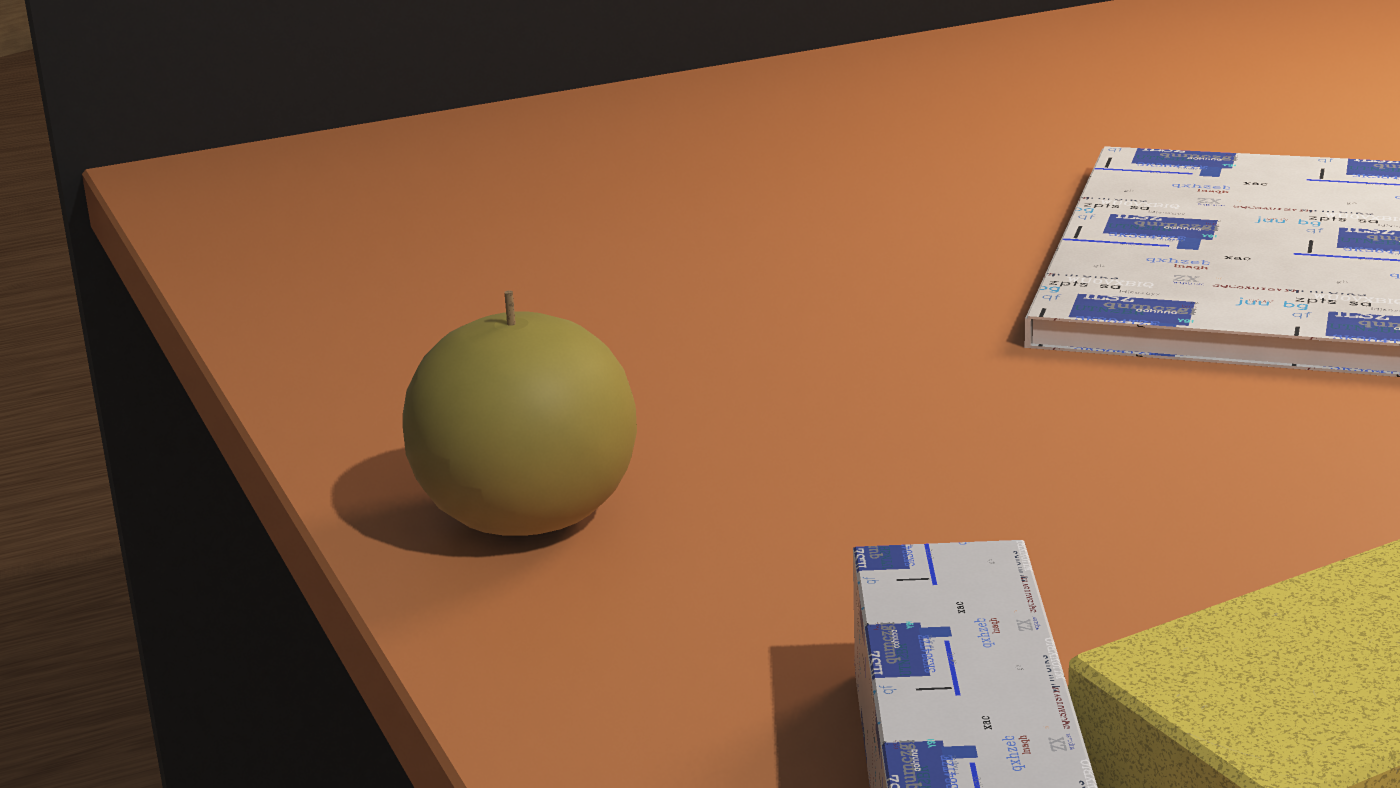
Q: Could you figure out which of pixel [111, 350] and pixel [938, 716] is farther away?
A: In this photo, of pixel [111, 350] and pixel [938, 716], the more distant one is pixel [111, 350].
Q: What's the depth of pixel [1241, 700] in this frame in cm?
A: The distance between the lens and pixel [1241, 700] is 48.6 centimeters.
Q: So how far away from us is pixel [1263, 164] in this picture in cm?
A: In this image, the depth of pixel [1263, 164] is roughly 90.3 centimeters.
